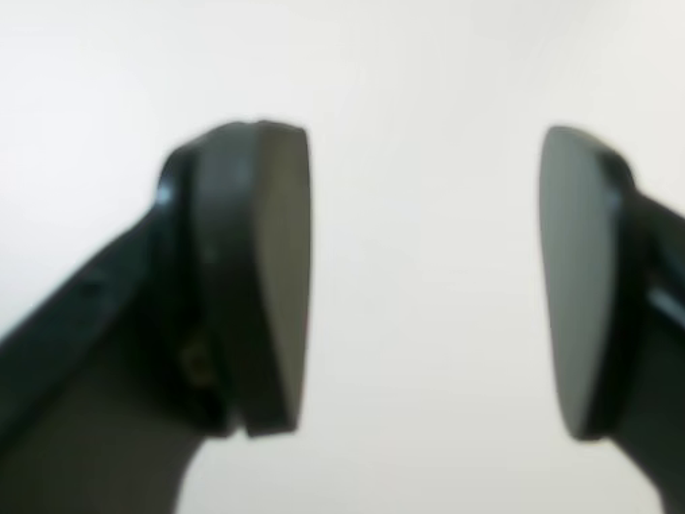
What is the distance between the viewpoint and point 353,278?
238 mm

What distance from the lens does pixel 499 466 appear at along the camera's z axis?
0.221 metres

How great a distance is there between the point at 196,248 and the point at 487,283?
166 millimetres

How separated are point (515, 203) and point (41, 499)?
0.668 ft

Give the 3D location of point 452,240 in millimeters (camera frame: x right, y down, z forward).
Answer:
(37, -6, 244)

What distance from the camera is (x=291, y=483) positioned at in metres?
0.218

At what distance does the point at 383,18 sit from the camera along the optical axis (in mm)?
272

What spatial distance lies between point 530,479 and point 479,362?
0.038 m

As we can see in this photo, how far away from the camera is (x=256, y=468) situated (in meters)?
0.219

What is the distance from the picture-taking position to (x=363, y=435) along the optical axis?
0.223m

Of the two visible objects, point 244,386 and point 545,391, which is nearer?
point 244,386

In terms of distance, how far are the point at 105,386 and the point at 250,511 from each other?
14.7 cm

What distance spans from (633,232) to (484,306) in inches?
6.08

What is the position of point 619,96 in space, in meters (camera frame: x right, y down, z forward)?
(0.104, -0.060, 0.266)

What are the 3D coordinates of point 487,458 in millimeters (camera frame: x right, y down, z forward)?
(44, 61, 222)

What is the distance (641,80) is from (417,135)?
9.2 cm

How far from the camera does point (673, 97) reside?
10.51 inches

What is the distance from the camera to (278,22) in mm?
269

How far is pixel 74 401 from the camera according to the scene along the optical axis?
0.244 ft

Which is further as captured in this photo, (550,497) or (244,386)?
(550,497)
